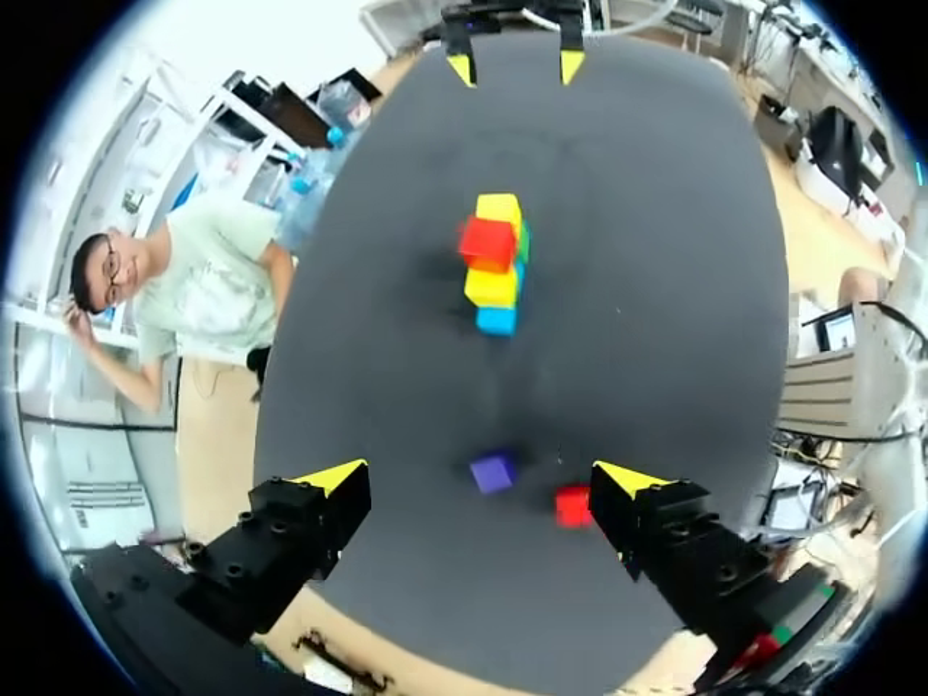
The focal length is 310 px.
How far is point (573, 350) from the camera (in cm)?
28.2
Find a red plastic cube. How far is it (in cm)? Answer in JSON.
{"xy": [572, 500], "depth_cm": 23.5}
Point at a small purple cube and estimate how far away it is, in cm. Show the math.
Position in the image: (495, 471)
Endpoints: (476, 479), (513, 465)
Size in pixels = sqrt((513 - 476)^2 + (479 - 465)^2) = 40 px
Real size ≈ 3.6 cm
Distance from the camera = focal length * real size / size in pixels = 310 * 3.6 / 40 = 27.9 cm
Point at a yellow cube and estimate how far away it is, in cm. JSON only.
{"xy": [485, 289], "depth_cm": 22.1}
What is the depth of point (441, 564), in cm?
28.7
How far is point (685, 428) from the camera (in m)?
0.24
